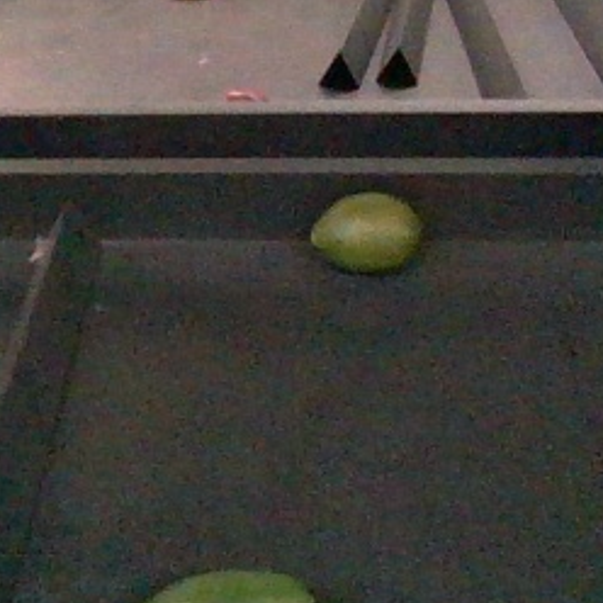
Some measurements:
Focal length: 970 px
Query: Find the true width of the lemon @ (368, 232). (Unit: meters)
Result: Somewhere near 0.091m.
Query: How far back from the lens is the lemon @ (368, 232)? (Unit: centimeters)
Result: That's 81.3cm.
